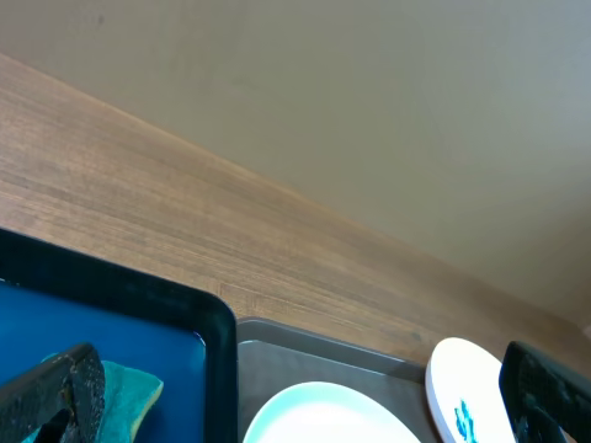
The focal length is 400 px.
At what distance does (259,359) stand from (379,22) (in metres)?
0.453

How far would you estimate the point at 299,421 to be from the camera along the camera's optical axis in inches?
11.71

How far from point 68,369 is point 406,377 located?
15.43 inches

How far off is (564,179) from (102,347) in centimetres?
77.7

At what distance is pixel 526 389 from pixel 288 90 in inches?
21.14

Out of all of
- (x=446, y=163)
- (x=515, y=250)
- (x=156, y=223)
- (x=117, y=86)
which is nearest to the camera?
(x=156, y=223)

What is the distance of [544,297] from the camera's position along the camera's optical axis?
2.921ft

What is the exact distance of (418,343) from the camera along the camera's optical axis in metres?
0.491

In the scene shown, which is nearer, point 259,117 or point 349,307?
point 349,307

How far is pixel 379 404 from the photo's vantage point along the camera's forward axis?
36.3 cm

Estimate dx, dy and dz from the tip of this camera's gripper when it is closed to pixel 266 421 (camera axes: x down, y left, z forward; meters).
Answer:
(0.102, 0.020, 0.176)

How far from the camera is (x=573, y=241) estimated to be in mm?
803

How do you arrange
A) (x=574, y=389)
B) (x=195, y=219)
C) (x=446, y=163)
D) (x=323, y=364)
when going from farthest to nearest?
(x=446, y=163) > (x=195, y=219) > (x=323, y=364) > (x=574, y=389)

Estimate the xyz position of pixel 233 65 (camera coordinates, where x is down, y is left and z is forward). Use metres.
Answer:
(-0.211, 0.084, 0.542)

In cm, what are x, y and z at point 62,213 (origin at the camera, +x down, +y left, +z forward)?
(-0.7, 20.1, 34.5)

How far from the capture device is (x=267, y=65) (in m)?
0.547

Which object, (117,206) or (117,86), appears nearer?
(117,206)

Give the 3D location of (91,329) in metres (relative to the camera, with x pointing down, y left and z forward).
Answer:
(0.073, 0.137, 0.269)

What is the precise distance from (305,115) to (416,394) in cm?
39.9

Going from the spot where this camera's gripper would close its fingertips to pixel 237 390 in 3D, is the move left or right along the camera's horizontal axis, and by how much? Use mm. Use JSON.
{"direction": "left", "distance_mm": 37}

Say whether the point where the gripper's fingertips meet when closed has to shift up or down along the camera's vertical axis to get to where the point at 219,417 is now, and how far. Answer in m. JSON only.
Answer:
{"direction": "down", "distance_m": 0.089}

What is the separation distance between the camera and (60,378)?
0.081m

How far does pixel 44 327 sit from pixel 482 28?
2.010ft

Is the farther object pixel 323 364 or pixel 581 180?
pixel 581 180

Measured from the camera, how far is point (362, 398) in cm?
32.8

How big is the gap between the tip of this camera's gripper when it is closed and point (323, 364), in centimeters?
28.6

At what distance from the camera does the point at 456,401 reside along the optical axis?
402 mm
